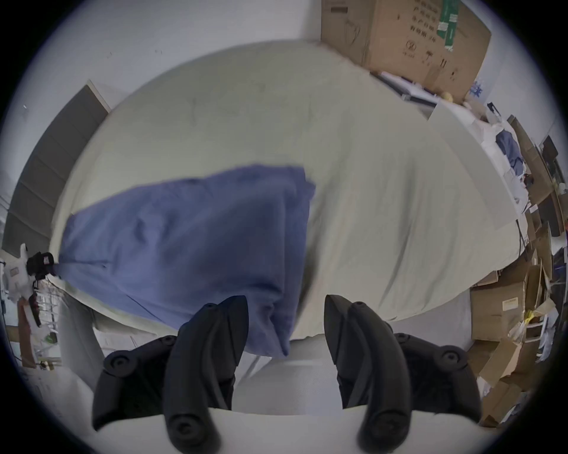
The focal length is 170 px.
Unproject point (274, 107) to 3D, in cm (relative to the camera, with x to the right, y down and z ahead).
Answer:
(-1.5, -20.1, 23.6)

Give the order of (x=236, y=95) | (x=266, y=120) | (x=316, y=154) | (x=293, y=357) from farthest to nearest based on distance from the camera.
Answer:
(x=236, y=95)
(x=266, y=120)
(x=316, y=154)
(x=293, y=357)

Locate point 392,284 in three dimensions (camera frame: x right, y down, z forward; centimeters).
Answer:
(11.1, 5.9, 14.3)

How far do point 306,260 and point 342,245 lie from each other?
0.126 ft

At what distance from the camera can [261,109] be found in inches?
9.31

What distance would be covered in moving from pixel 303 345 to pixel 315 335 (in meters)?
0.016

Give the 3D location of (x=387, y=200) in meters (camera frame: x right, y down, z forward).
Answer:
(0.122, -0.031, 0.173)

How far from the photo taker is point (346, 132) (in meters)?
0.210

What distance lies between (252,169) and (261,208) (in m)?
0.063

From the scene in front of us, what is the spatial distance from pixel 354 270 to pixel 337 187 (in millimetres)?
92

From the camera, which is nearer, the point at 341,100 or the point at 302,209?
the point at 302,209

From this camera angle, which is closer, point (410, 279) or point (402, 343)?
point (402, 343)

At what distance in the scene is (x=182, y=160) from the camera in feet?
0.691

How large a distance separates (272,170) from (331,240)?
0.101 m

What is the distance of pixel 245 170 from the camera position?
19.1 cm

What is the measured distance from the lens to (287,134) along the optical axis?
0.211 meters

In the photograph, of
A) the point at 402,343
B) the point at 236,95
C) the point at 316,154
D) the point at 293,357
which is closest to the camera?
the point at 402,343

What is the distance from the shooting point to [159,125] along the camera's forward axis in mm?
260

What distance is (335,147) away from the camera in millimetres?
200

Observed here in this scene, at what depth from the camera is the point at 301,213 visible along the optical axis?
166 millimetres

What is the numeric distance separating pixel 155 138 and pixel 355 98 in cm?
40.3

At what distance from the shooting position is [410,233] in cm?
15.9

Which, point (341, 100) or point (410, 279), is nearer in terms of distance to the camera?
point (410, 279)
